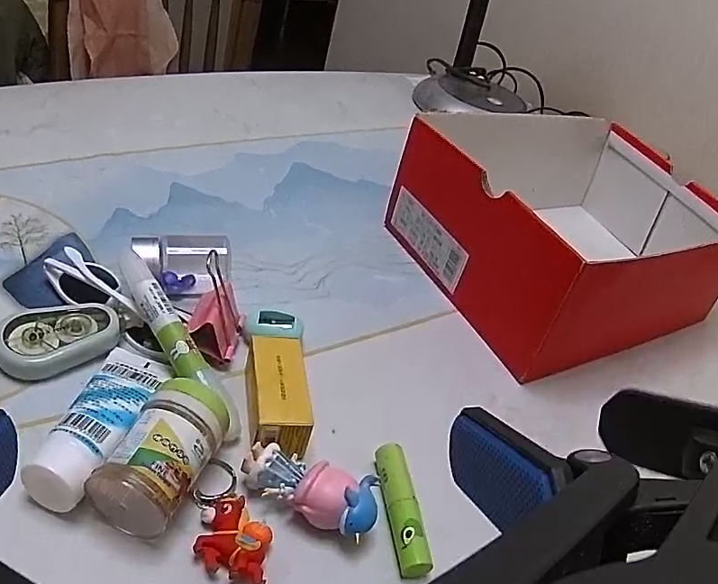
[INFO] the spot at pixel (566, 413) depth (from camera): 471 millimeters
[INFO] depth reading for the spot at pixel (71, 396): 368 millimeters
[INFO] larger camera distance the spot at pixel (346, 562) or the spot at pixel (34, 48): The spot at pixel (34, 48)
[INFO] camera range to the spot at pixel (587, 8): 942 millimeters
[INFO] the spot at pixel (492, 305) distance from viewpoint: 500 millimeters
